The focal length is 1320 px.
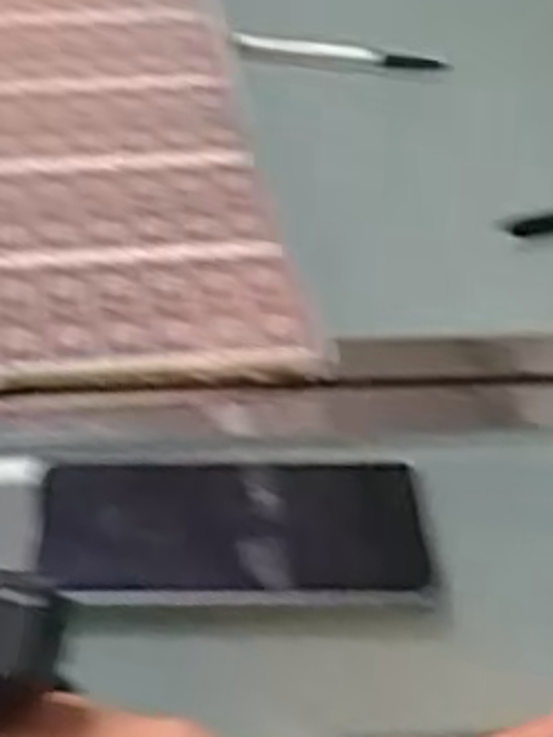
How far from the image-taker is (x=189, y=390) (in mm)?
580

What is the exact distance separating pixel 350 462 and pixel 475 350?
0.333 ft

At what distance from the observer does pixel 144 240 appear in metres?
0.651

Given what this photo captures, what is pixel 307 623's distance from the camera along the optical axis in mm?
484

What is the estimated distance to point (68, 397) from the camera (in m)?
0.572

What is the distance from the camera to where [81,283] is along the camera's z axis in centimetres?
61.8

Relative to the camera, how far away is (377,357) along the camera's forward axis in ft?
2.004

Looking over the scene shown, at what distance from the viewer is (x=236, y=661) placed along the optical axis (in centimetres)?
48.0

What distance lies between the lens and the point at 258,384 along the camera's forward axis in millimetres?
588

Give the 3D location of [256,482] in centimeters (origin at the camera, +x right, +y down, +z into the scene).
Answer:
(-0.8, 4.6, 52.6)

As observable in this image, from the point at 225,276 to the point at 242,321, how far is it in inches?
1.30

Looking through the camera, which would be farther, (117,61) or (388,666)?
(117,61)

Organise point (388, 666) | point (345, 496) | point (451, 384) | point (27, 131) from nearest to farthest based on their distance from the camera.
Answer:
point (388, 666) → point (345, 496) → point (451, 384) → point (27, 131)

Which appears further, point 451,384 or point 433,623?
point 451,384

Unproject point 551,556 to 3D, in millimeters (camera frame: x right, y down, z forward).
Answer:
(113, 78, 546)

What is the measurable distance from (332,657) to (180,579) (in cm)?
6.3

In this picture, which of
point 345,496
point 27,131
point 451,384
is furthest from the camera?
point 27,131

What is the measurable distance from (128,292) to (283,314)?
0.240 ft

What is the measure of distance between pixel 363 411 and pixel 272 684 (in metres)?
0.145

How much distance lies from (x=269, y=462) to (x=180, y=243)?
6.17 inches

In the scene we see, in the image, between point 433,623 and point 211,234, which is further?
point 211,234

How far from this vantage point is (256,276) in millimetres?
634

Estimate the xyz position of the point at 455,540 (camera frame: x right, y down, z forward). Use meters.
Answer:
(0.074, 0.072, 0.548)
